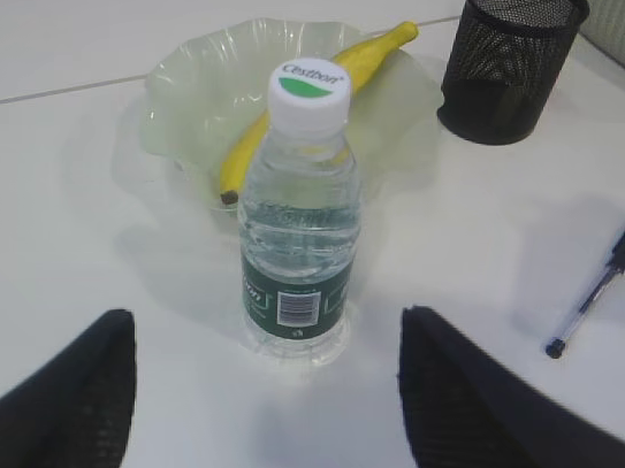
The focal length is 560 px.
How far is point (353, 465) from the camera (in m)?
0.289
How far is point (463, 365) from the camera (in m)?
0.092
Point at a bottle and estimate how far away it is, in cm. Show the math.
Location: (298, 200)
Edges: (238, 212), (359, 212)
Span in pixels = 359 - 238 = 121 px
Physical span ~ 5.5 cm
Distance = focal length * physical span / span in pixels = 560 * 5.5 / 121 = 25.5 cm
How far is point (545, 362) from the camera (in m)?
0.326
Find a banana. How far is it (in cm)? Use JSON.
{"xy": [363, 59], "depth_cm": 43.0}
